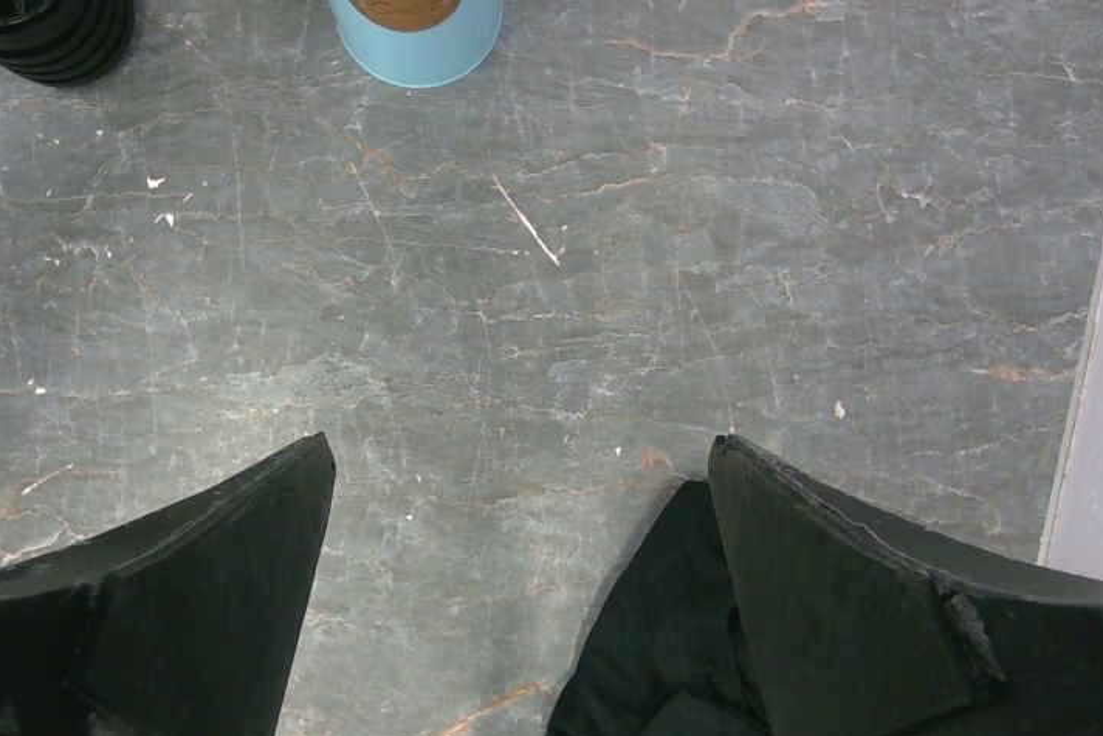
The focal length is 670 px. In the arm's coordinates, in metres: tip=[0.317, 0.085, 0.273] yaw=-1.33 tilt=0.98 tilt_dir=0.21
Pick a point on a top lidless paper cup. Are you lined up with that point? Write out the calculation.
Top lidless paper cup: pixel (417, 42)
Spot straight below the gripper: (502, 441)
Offset right in the picture ≈ -0.049 m
Offset up in the picture ≈ 0.222 m
Picture right, in the arm's axes = (cos(yaw), sin(yaw)) = (cos(-1.33), sin(-1.33)) = (0.238, -0.971)
Picture up, in the arm's axes = (-sin(yaw), cos(yaw)) = (0.971, 0.238)
Move = offset right × picture right + offset up × picture up = -0.049 × (0.238, -0.971) + 0.222 × (0.971, 0.238) = (0.204, 0.100) m
Goal = tip + move = (0.317, 0.085) + (0.204, 0.100) = (0.521, 0.185) m
Length of the move = √(0.204² + 0.100²) = 0.227 m
Lined up (within 0.02 m)? 0.227 ≥ 0.02, so no
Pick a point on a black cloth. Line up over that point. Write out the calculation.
Black cloth: pixel (659, 688)
Spot straight below the gripper: (502, 441)
Offset right in the picture ≈ 0.084 m
Offset up in the picture ≈ -0.133 m
Picture right, in the arm's axes = (cos(yaw), sin(yaw)) = (cos(-1.33), sin(-1.33)) = (0.238, -0.971)
Picture up, in the arm's axes = (-sin(yaw), cos(yaw)) = (0.971, 0.238)
Move = offset right × picture right + offset up × picture up = 0.084 × (0.238, -0.971) + (-0.133) × (0.971, 0.238) = (-0.109, -0.113) m
Goal = tip + move = (0.317, 0.085) + (-0.109, -0.113) = (0.208, -0.028) m
Length of the move = √((-0.109)² + (-0.113)²) = 0.157 m
Lined up before the move (within 0.02 m)? 0.157 ≥ 0.02, so no
